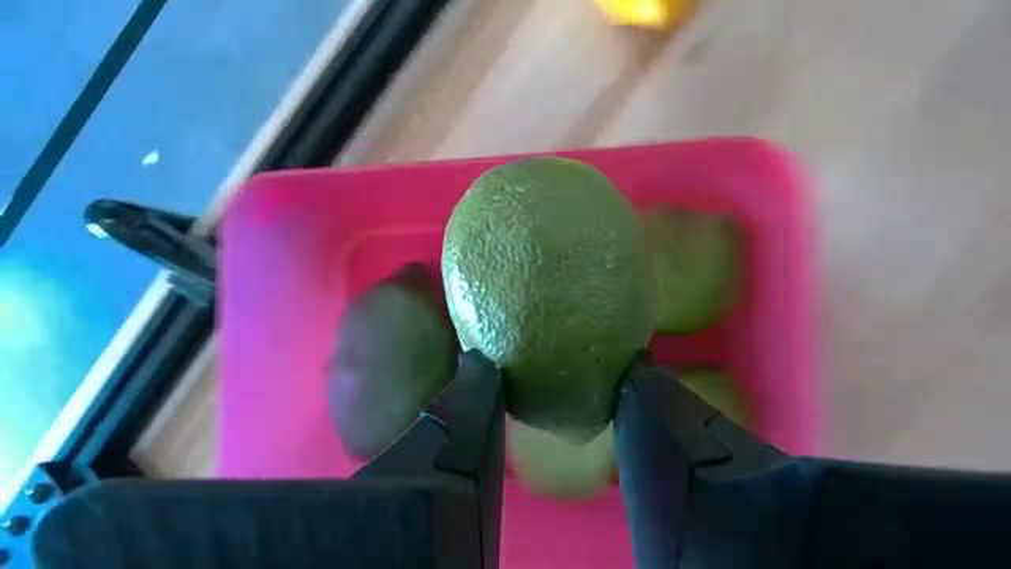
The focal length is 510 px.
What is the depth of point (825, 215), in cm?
19.7
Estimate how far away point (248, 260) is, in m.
0.19
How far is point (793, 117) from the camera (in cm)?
20.2
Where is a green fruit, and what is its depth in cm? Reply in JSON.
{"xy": [545, 258], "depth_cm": 9.3}
